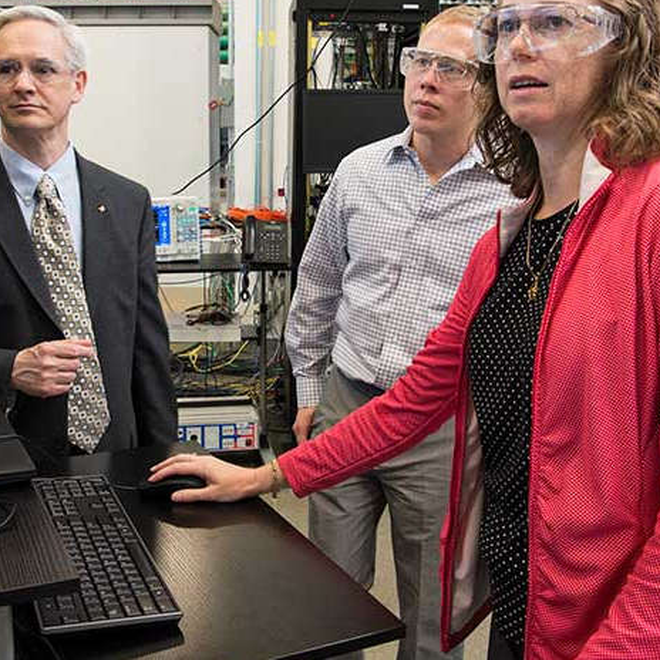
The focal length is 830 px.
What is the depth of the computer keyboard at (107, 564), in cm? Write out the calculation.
Edge pixels: (101, 475), (101, 631)
Real size ≈ 17.2 cm
Size in the image = 631 - 475 = 156 px
Distance = focal length * real size / size in the image = 830 * 17.2 / 156 = 91.5 cm
